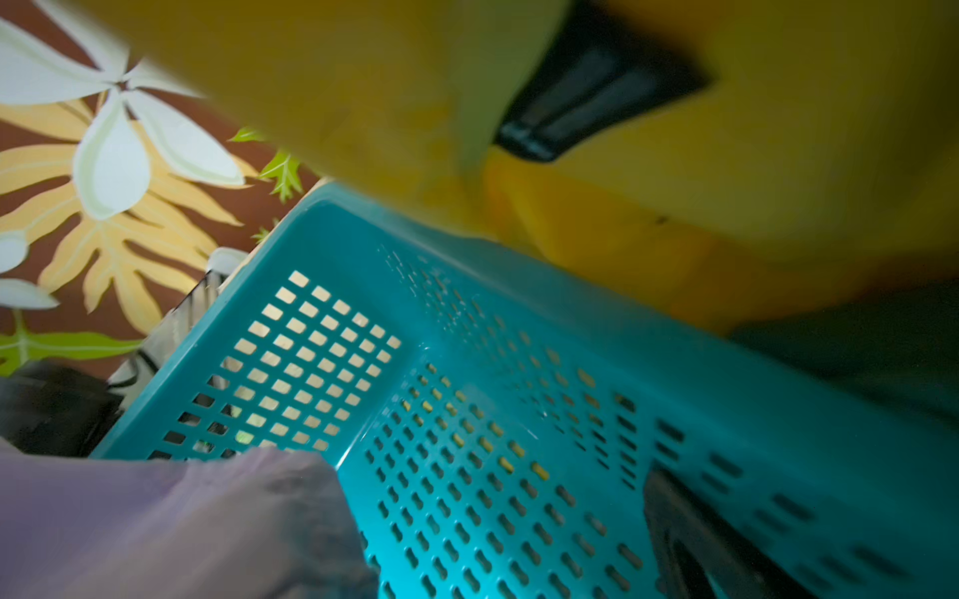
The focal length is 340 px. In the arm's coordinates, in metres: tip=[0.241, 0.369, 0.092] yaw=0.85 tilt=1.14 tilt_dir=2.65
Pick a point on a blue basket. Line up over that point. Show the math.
Blue basket: pixel (494, 396)
Where the gripper would land: (557, 516)
Offset right in the picture ≈ -0.026 m
Offset up in the picture ≈ 0.054 m
Picture right, in the arm's axes = (cos(yaw), sin(yaw)) = (cos(0.85), sin(0.85)) = (0.660, 0.751)
Picture up, in the arm's axes = (-sin(yaw), cos(yaw)) = (-0.751, 0.660)
Move = offset right × picture right + offset up × picture up = -0.026 × (0.660, 0.751) + 0.054 × (-0.751, 0.660) = (-0.058, 0.016) m
Goal = tip + move = (0.241, 0.369) + (-0.058, 0.016) = (0.183, 0.385) m
Length of the move = √((-0.058)² + 0.016²) = 0.060 m
Lined up before the move (within 0.02 m)? 0.060 ≥ 0.02, so no
